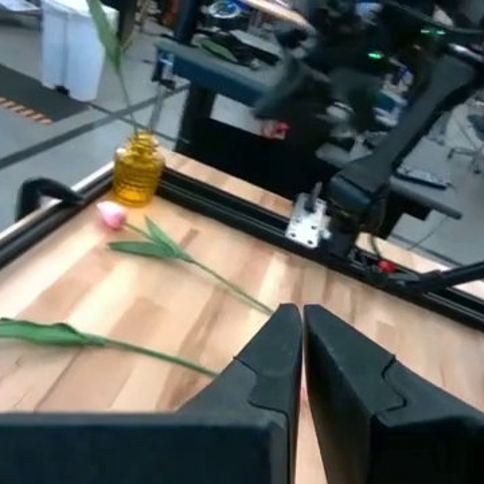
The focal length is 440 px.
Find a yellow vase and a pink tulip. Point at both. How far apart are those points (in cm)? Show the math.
Yellow vase: pixel (139, 160), depth ≈ 63.9 cm
Pink tulip: pixel (114, 214), depth ≈ 58.3 cm
Offset in the image plane ≈ 8.5 cm
Depth offset = 63.9 - 58.3 = 5.6 cm
Distance = √(offset in the image plane² + depth offset²) = √(8.5² + 5.6²) = 10.2 cm
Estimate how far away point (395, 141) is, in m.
0.64
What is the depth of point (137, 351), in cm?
44.5
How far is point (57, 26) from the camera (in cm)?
270.8
